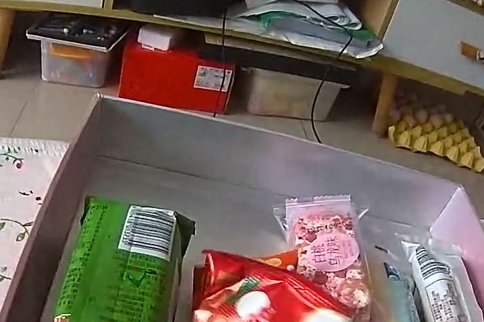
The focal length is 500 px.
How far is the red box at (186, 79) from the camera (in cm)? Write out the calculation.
True span ≈ 22.8 cm
Edges: (121, 68), (232, 88)
Span in the image = √((232 - 121)² + (88 - 68)²) = 113 px
Depth = focal length · true span / span in the image = 500 · 22.8 / 113 = 100.9 cm
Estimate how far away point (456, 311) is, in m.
0.245
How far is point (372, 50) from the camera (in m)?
0.896
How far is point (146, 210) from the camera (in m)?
0.219
